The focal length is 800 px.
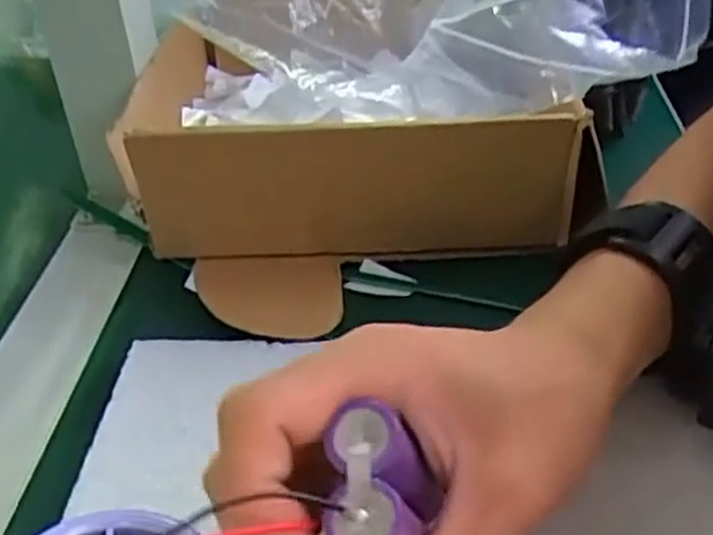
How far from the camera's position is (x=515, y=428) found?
0.666ft

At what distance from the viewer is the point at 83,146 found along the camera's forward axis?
426 millimetres

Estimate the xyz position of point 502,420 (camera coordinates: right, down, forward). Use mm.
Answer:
(38, 39, 203)

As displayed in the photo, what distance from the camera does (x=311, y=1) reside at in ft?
1.395

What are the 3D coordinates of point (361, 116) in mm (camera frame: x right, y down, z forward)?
(4, -82, 431)

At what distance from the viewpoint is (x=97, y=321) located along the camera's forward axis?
0.372m

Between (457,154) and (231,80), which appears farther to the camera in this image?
(231,80)

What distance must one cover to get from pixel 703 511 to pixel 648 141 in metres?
0.271

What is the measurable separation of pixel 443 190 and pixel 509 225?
0.128 ft

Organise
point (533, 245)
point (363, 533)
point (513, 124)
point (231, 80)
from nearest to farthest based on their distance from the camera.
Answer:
point (363, 533) → point (513, 124) → point (533, 245) → point (231, 80)

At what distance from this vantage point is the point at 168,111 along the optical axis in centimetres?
46.6

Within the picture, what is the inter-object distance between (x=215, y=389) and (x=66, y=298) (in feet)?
0.317

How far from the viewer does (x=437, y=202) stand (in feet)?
1.213

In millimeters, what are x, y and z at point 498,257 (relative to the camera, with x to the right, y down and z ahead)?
(70, -5, 382)

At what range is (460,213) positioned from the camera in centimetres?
37.4

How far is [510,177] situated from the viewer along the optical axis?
1.188ft

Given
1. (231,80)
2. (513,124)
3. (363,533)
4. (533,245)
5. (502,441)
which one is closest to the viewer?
(363,533)

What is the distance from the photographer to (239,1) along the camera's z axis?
0.464m

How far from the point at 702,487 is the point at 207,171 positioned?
0.772ft

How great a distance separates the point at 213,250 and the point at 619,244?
0.192 meters

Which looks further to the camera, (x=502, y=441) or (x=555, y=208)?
(x=555, y=208)

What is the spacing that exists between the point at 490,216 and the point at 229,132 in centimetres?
12.7

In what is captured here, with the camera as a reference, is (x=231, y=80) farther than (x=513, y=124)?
Yes
